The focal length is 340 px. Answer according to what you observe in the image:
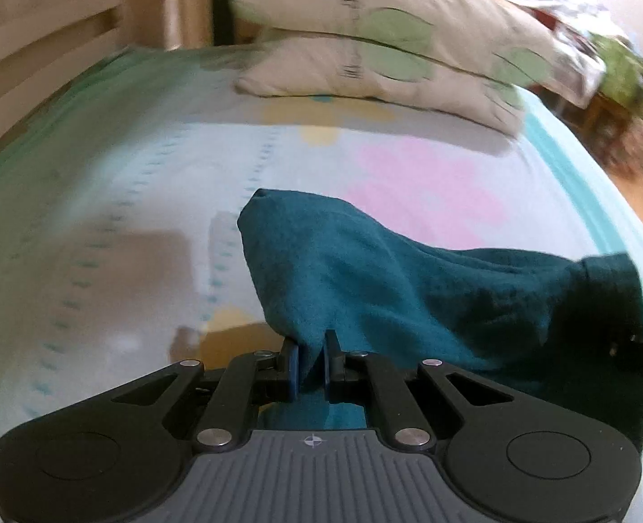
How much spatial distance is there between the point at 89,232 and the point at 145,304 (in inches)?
5.46

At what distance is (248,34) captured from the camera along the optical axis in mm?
705

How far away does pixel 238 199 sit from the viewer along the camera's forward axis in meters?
0.363

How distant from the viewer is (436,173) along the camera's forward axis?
0.447m

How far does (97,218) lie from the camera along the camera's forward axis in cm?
33.1

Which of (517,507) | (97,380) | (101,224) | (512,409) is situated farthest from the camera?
(101,224)

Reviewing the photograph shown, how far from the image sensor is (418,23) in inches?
15.83

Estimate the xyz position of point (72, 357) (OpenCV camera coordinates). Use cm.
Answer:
(-21.5, 8.3, 22.4)

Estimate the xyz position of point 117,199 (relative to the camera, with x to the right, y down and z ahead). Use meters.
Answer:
(-0.251, -0.077, 0.356)

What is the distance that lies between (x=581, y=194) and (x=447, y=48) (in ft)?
1.142

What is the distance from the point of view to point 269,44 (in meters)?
0.493

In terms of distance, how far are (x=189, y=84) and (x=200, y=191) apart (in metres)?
0.361

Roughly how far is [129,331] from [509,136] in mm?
671

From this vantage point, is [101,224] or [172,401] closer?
[172,401]

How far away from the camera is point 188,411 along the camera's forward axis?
2.93 inches

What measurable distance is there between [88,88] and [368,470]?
851mm

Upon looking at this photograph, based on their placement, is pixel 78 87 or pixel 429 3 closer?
pixel 429 3

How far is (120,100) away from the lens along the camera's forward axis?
0.530m

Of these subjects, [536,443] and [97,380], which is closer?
[536,443]

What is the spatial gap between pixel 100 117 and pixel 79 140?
0.244ft

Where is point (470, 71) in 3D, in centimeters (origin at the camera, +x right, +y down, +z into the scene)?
(25.3, -31.8, 46.3)

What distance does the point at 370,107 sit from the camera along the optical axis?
54.3cm

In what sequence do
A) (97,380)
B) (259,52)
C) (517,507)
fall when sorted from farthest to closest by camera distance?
(259,52), (97,380), (517,507)
